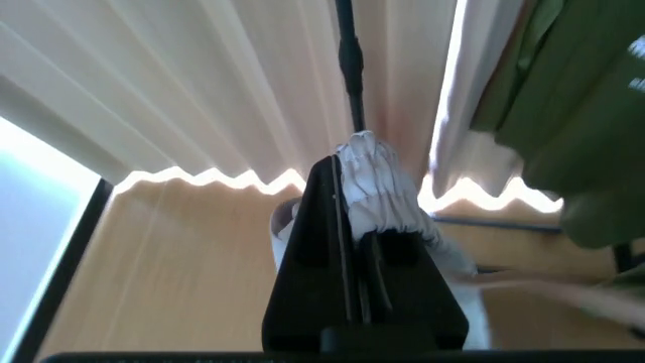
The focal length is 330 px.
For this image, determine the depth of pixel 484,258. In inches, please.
41.6 inches
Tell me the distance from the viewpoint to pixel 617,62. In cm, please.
43.6 centimetres
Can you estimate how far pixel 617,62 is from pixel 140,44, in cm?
85.8 centimetres
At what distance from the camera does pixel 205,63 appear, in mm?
782 millimetres
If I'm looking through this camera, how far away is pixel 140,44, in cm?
73.2 centimetres
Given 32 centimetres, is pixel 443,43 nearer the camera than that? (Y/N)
N
